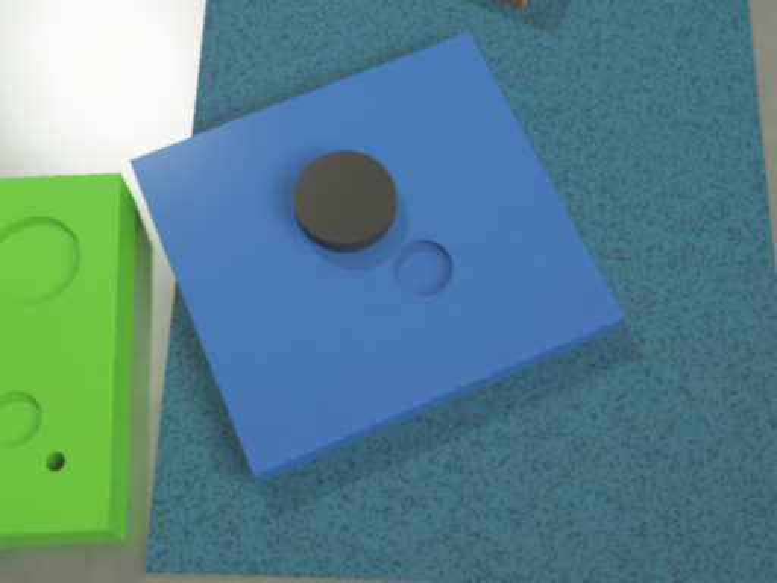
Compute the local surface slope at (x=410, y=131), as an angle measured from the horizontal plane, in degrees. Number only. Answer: 0
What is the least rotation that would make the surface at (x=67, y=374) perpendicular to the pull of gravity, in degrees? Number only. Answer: 0
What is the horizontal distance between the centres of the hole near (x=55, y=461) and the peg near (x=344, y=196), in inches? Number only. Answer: 6.4
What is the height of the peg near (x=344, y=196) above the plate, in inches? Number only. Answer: 0.4
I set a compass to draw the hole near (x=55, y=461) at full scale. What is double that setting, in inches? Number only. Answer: 0.3
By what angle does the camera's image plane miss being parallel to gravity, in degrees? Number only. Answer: 69
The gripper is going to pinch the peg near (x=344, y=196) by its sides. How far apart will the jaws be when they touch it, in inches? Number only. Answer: 1.8
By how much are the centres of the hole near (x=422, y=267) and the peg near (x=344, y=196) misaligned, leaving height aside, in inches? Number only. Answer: 1.8
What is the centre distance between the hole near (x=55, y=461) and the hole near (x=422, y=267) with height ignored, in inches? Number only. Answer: 6.7
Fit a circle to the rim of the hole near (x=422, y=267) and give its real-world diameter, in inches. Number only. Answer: 1.0
